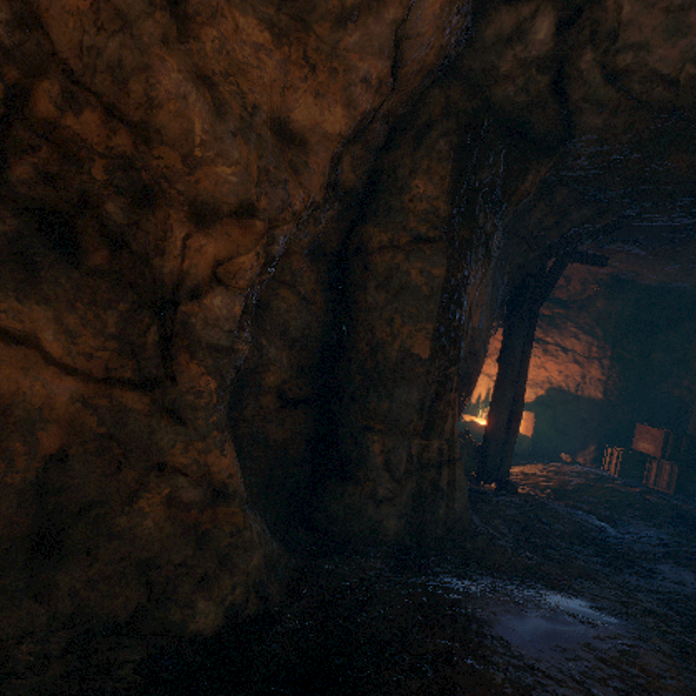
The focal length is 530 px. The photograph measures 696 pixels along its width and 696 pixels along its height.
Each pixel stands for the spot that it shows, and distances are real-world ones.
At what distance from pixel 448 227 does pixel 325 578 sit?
3448 mm

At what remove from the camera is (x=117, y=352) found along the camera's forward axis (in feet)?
11.9

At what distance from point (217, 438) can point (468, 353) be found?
480 centimetres

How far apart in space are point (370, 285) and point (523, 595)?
3.06 m

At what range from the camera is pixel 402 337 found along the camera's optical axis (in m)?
5.36

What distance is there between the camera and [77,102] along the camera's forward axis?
9.98 ft

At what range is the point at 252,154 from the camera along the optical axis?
12.1 ft

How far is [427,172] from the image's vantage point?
17.5 ft

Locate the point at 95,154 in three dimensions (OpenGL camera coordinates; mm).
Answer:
(-1626, 1244, -3308)

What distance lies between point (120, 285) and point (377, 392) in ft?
8.70

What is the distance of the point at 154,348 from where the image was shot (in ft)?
11.8

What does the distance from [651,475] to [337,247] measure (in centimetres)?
971

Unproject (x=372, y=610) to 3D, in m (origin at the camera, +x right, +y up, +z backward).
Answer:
(0.15, -1.81, -3.68)

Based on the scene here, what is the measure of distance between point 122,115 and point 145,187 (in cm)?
51

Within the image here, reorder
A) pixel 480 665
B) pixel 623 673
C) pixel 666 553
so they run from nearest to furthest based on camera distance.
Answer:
pixel 480 665 → pixel 623 673 → pixel 666 553

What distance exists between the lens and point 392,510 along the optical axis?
5349mm

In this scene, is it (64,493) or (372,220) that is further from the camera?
(372,220)

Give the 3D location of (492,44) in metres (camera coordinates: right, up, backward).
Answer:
(1.30, 2.79, -5.07)

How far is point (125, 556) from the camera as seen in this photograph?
3029 millimetres

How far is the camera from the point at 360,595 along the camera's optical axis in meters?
3.94

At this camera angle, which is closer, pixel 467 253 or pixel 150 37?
pixel 150 37

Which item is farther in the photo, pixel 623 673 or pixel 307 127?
pixel 307 127

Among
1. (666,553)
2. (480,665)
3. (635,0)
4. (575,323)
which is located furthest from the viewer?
(575,323)
